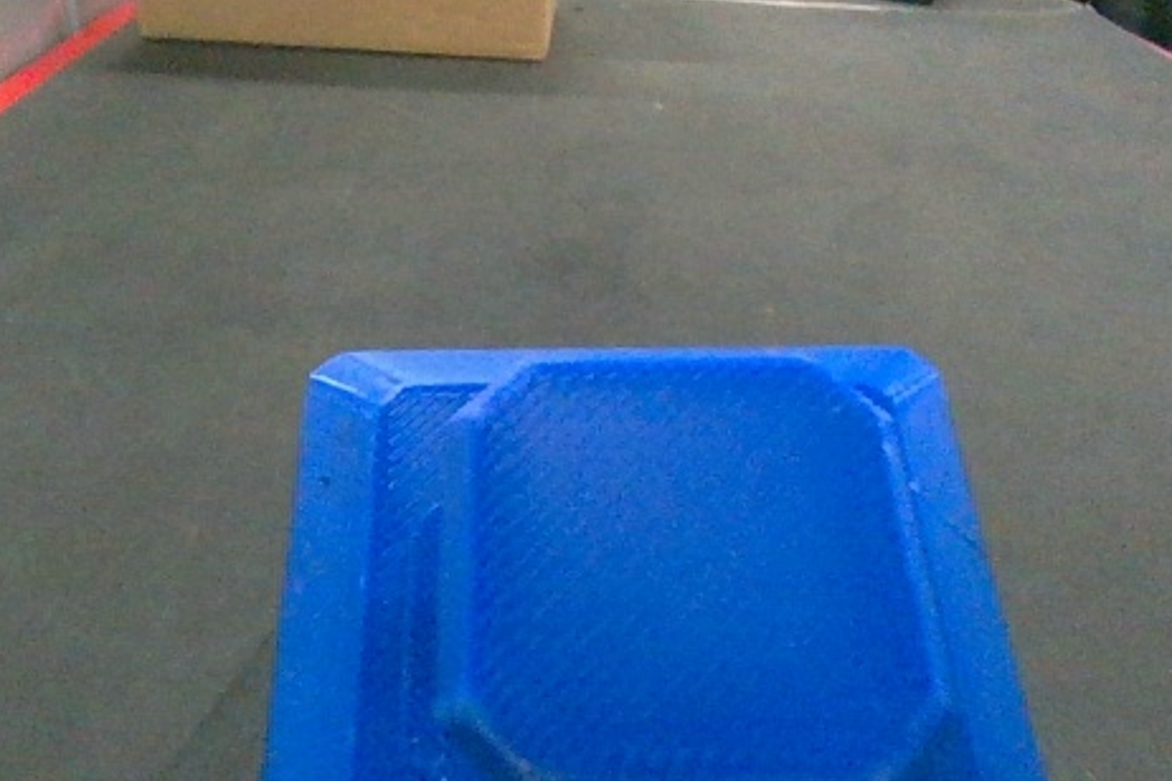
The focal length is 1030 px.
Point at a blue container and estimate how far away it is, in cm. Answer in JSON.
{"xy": [528, 650], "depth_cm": 6.6}
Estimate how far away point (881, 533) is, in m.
0.07
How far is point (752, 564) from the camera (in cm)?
6.7
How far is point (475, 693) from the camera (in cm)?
6.4
